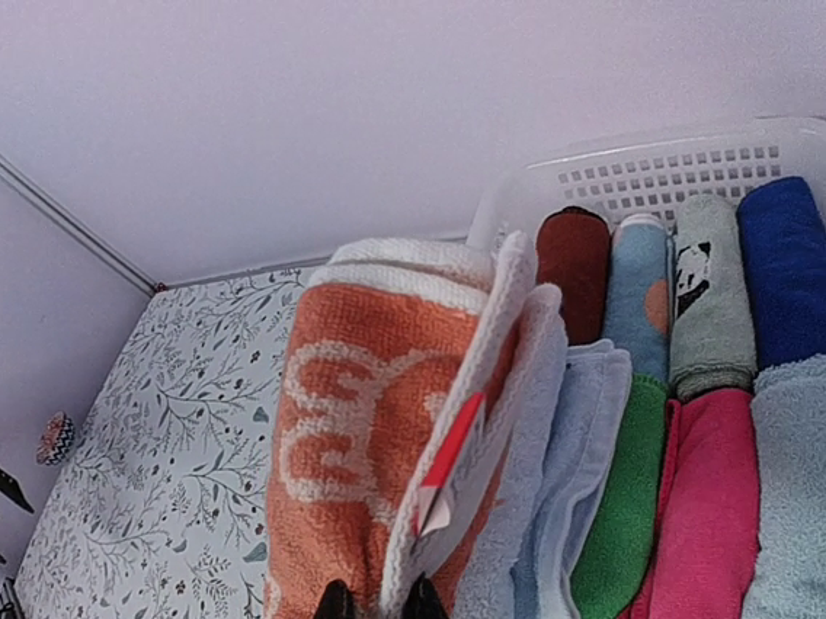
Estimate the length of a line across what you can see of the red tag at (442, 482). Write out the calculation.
Real span ≈ 3.0 cm
Endpoints: (424, 534), (474, 394)
Apparent span = √((474 − 424)² + (534 − 394)²) = 149 px
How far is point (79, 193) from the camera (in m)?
0.770
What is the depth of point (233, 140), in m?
0.507
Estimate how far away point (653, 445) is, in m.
0.223
